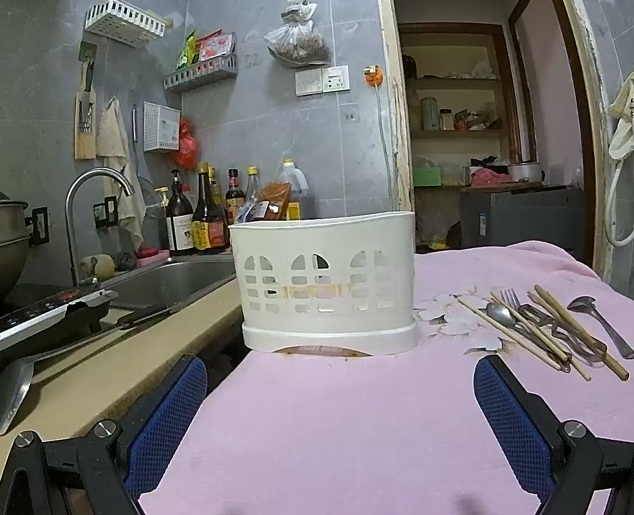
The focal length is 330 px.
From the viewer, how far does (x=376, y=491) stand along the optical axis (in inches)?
5.53

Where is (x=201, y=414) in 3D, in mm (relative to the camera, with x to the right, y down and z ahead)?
(-90, 119, 222)

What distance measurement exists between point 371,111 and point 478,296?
0.716 metres

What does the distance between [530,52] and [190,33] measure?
1.872 metres

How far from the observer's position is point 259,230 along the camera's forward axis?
0.307 metres

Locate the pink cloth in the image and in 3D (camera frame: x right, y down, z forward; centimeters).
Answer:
(335, 468), at (0.9, 12.1, 16.2)

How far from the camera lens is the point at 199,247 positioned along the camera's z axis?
36.38 inches

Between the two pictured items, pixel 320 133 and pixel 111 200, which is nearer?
pixel 111 200

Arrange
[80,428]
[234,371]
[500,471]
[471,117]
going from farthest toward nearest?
1. [471,117]
2. [234,371]
3. [80,428]
4. [500,471]

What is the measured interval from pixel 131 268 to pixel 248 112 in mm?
622

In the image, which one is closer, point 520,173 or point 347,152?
point 347,152

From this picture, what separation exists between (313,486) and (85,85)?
0.988 metres

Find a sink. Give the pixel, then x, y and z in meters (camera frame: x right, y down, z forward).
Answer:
(169, 280), at (-0.417, 0.061, 0.862)

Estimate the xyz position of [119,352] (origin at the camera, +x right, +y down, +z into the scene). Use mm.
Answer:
(-230, 108, 322)

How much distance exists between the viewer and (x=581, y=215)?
1.119 metres

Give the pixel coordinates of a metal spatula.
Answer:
(8,398)

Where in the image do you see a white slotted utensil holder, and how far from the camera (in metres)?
(327,280), 0.296 metres

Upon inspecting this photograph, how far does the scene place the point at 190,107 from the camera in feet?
3.524

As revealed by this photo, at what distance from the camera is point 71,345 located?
30.8 centimetres

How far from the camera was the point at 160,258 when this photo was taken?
0.898 metres

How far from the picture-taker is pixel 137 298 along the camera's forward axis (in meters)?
0.735
